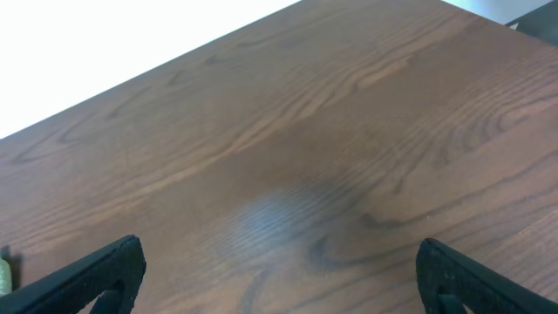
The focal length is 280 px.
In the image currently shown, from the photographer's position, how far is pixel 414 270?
0.285 m

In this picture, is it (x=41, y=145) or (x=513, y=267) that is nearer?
(x=513, y=267)

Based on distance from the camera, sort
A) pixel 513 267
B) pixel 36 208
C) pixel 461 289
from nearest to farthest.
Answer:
1. pixel 461 289
2. pixel 513 267
3. pixel 36 208

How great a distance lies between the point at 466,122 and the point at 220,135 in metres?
0.360

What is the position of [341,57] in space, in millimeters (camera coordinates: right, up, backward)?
(120, 182, -521)

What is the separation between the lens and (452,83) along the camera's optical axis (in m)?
0.425

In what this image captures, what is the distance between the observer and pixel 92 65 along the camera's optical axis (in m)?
0.600

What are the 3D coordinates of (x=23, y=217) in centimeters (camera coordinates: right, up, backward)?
(-40.7, -9.9, -45.0)

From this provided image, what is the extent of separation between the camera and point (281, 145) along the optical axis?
42.5 centimetres

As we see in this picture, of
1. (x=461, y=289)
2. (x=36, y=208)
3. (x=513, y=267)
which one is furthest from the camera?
(x=36, y=208)

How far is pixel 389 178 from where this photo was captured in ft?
1.158

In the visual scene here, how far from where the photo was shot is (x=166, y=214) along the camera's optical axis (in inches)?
15.55

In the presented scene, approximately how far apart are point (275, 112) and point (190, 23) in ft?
1.079

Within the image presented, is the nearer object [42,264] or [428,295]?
[428,295]

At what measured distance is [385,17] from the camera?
1.866 feet

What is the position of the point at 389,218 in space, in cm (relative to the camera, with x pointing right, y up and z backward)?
(12.9, -7.2, -32.3)

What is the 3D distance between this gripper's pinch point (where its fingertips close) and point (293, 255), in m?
0.240

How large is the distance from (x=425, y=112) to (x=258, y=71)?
12.00 inches

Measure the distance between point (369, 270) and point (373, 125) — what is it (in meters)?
0.206

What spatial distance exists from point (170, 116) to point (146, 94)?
0.109 metres

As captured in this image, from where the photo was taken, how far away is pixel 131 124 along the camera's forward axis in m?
0.537

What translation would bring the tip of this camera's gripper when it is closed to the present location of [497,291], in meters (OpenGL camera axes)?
(0.049, 0.005, 0.033)

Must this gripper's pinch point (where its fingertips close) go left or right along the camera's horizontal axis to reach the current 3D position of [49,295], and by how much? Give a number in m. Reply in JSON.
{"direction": "left", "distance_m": 0.048}

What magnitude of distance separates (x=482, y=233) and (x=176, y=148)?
0.430m

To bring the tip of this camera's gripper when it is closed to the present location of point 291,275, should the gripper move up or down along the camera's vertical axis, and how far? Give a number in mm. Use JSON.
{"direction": "down", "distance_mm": 96}

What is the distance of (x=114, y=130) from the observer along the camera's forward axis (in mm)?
537

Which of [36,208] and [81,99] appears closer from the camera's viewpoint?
[36,208]
